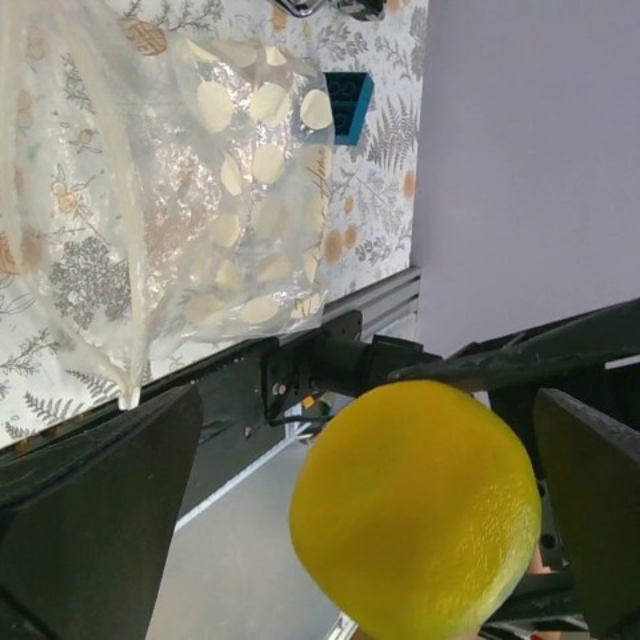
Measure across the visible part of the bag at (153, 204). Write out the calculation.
Physical size: about 21.6 cm
Opposite edges: (0, 204), (328, 204)
Size in pixels = 328 - 0 = 328 px
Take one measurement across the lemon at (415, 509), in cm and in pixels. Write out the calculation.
Physical size: about 6.4 cm
Opposite edges: (327, 427), (507, 594)
Size in pixels = sqrt((507 - 327)^2 + (594 - 427)^2) = 246 px
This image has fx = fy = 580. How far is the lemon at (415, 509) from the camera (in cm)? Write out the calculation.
Distance = focal length * physical size / size in pixels = 580 * 6.4 / 246 = 15.1 cm
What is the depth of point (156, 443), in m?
0.12
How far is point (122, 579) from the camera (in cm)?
10.2
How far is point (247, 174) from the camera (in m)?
0.38
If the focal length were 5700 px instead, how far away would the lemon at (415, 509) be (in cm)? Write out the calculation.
Distance = focal length * physical size / size in pixels = 5700 * 6.4 / 246 = 148.3 cm
